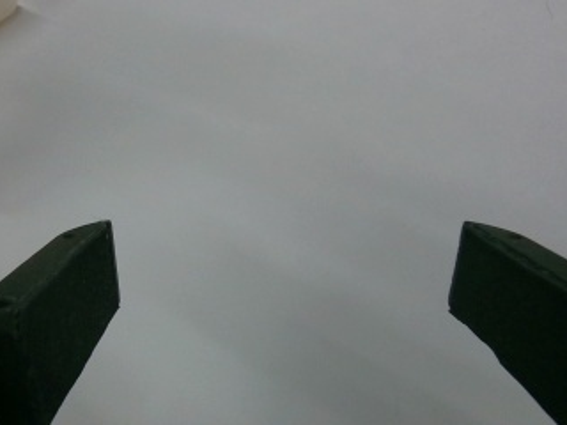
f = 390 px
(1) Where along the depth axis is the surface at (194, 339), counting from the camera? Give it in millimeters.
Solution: 153 mm
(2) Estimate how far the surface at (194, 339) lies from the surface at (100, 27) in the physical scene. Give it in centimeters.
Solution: 26.2 cm
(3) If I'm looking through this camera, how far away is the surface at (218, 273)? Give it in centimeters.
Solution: 17.0 cm
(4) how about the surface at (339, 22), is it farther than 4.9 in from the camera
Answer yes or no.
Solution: yes
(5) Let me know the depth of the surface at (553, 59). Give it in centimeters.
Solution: 25.6 cm
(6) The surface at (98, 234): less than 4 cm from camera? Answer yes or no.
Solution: no
